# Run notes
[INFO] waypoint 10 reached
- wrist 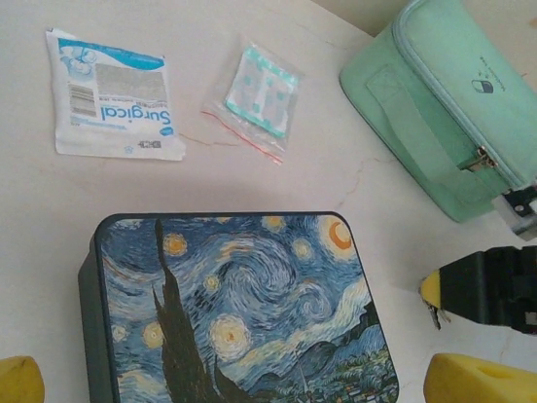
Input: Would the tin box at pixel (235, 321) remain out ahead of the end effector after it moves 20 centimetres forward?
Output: no
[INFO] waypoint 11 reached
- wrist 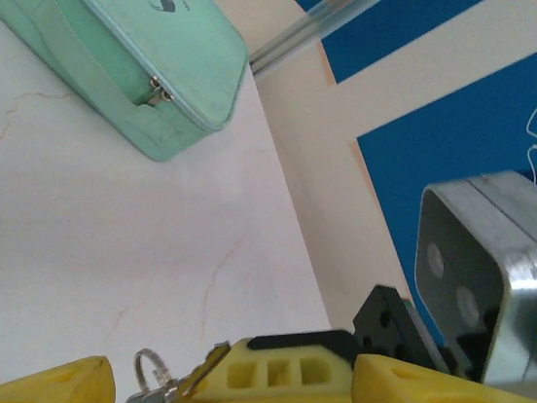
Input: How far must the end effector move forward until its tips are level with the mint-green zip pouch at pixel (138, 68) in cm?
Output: 30.4 centimetres
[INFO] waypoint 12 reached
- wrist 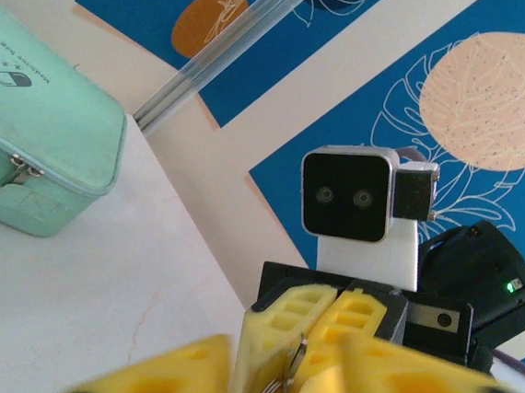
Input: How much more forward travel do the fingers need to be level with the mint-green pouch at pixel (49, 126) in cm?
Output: 29.2 centimetres
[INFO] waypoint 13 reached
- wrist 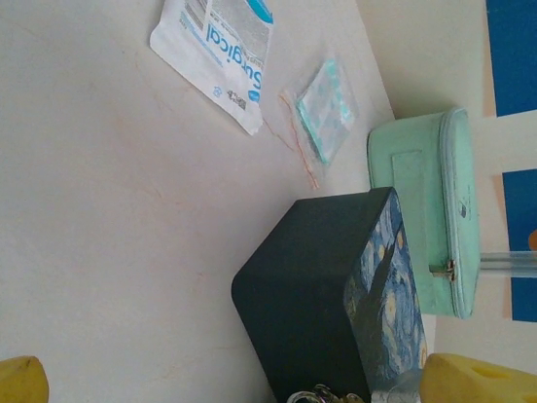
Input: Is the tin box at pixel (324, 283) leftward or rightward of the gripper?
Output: right
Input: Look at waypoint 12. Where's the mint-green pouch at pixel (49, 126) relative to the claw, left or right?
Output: left
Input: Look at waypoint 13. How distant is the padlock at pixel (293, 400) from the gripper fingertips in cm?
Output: 17.2 centimetres
